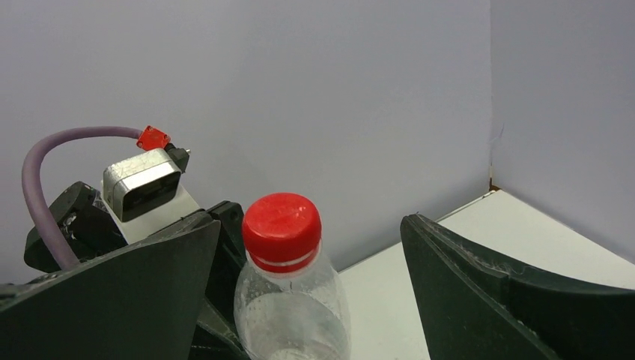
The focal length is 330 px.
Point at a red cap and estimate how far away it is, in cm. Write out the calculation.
Location: (281, 221)
Edges: (281, 193), (281, 272)
Size in pixels = 272 − 193 = 79 px
Actual size ≈ 3.2 cm
Distance from the camera = focal length × actual size ÷ size in pixels = 330 × 3.2 ÷ 79 = 13.4 cm
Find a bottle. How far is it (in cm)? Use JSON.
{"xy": [296, 283], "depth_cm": 14.4}
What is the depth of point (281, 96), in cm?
55.9
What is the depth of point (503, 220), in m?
0.73
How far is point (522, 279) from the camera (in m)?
0.07
